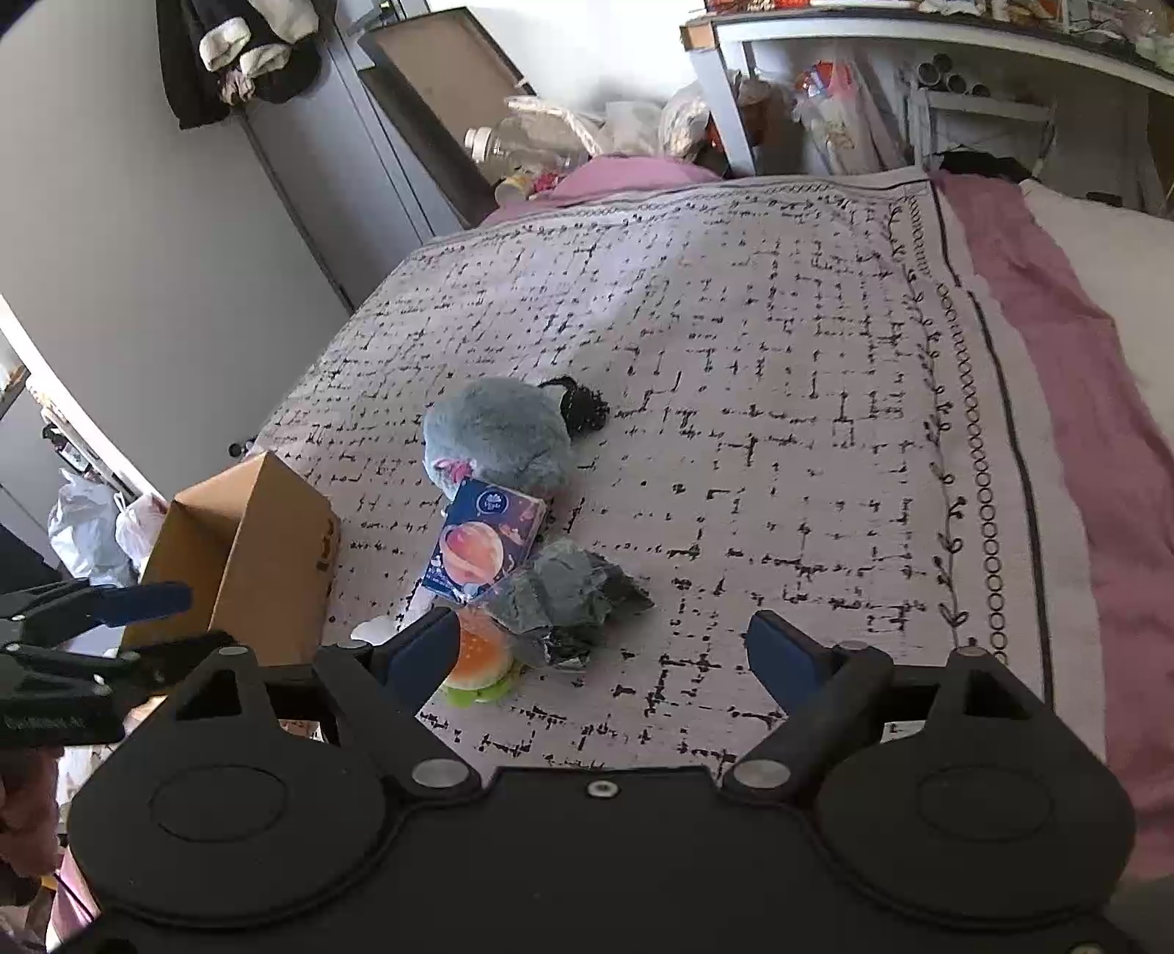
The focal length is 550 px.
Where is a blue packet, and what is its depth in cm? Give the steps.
Location: (491, 525)
Edges: (462, 603), (505, 488)
Apparent size = sqrt((505 - 462)**2 + (603 - 488)**2) = 123 px
Physical size ~ 7.1 cm
Depth = focal length * physical size / apparent size = 550 * 7.1 / 123 = 31.7 cm
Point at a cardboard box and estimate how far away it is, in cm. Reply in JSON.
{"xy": [250, 538], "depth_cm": 31.7}
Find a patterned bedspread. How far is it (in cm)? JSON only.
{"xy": [825, 442], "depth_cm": 32.5}
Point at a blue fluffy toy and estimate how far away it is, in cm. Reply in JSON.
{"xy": [507, 432], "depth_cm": 32.0}
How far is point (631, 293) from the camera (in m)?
0.503
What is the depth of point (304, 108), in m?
1.114
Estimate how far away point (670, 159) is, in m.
0.733
